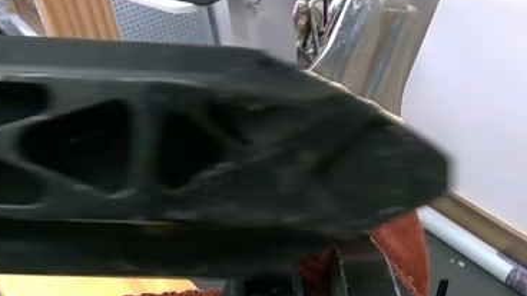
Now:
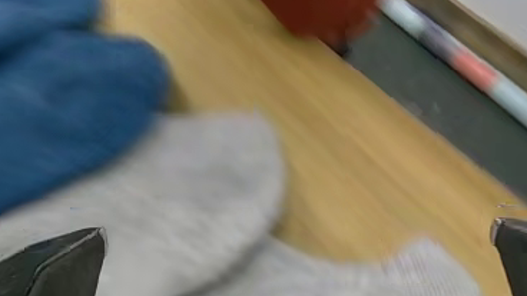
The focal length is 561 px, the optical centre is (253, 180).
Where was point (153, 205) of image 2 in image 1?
out of view
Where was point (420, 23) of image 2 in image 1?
[505, 267]
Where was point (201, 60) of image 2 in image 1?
out of view
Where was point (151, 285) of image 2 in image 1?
out of view
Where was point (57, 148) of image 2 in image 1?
out of view
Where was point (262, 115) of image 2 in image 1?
out of view
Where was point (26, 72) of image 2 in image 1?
out of view
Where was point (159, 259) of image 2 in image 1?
out of view
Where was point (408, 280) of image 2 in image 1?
out of view
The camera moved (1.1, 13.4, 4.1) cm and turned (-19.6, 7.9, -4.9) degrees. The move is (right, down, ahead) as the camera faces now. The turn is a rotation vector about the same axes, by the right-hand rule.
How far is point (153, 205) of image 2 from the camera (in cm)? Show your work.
Match in image 1: out of view, so can't triangulate
Depth by eye ≈ 19.0 cm
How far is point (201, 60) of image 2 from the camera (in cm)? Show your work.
Match in image 1: out of view, so can't triangulate
Depth by eye ≈ 24.3 cm
